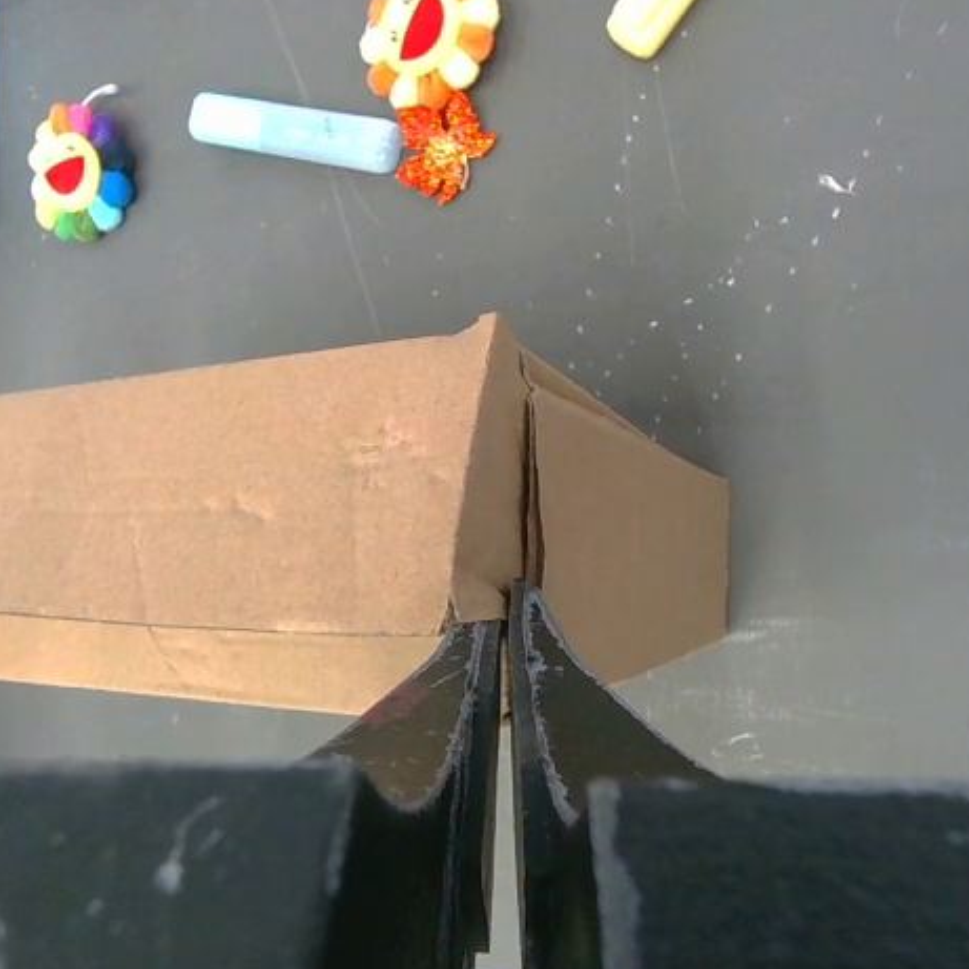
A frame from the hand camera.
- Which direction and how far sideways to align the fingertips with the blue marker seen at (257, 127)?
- left: 12 centimetres
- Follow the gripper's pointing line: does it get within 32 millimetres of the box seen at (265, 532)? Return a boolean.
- false
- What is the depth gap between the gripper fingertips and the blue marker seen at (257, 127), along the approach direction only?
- about 30 centimetres
